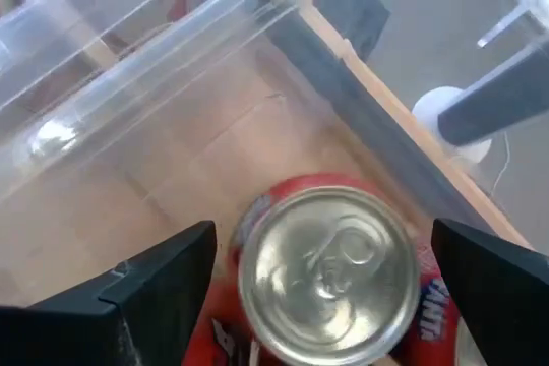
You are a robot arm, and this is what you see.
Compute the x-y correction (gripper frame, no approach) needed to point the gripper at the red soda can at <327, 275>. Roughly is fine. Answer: left 2 millimeters, then down 6 millimeters
